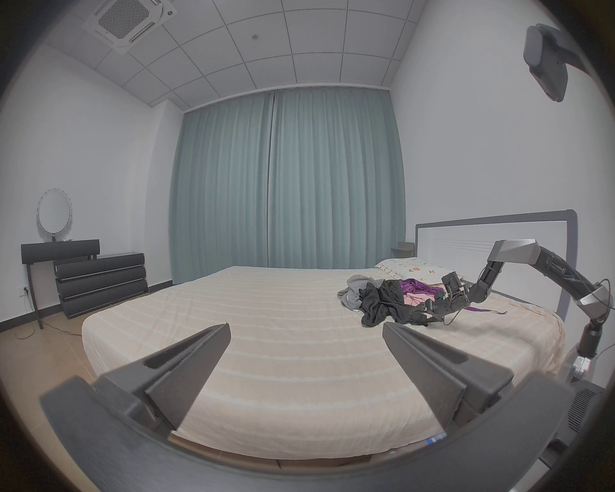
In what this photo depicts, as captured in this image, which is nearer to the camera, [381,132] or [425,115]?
[425,115]

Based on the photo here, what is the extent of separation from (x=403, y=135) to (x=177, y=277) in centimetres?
372.5

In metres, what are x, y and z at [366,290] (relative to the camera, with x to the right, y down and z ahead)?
(0.264, 0.200, 0.702)

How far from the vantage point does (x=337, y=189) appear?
1.885m

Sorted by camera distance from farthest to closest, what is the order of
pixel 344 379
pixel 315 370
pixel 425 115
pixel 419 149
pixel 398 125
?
pixel 398 125, pixel 419 149, pixel 425 115, pixel 315 370, pixel 344 379

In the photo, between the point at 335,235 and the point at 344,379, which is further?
the point at 335,235

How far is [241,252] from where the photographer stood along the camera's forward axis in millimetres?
2022

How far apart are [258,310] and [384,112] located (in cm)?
267.6

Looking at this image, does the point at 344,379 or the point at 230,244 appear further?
the point at 230,244

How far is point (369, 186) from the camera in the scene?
6.106 ft

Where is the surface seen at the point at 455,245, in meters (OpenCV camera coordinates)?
(1.107, -0.002, 0.980)

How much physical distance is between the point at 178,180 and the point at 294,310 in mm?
2653

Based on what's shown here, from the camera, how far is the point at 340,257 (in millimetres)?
1932

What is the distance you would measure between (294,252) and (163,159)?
241.4 centimetres

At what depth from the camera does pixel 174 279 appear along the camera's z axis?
7.006 ft

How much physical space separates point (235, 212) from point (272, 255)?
0.730m

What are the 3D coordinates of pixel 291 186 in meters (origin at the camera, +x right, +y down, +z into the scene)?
(-0.183, -0.706, 1.922)

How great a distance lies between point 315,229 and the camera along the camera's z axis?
1.934 metres

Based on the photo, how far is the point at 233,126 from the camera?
1928 millimetres

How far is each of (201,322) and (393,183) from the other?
87.93 inches

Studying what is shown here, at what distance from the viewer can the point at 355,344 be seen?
45.1cm

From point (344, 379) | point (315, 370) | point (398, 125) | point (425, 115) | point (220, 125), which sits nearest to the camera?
point (344, 379)

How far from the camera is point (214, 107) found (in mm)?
1934
